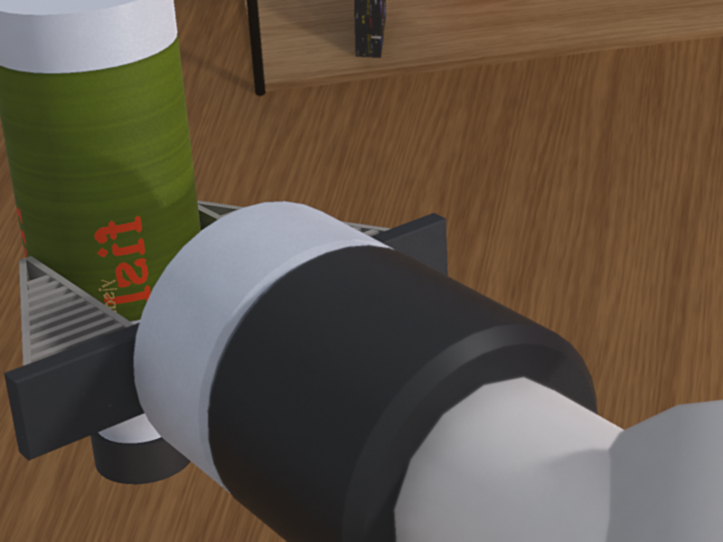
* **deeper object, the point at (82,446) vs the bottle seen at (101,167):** point at (82,446)
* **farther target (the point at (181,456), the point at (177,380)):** point at (181,456)
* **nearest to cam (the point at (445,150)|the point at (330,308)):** point at (330,308)
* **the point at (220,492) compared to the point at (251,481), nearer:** point at (251,481)
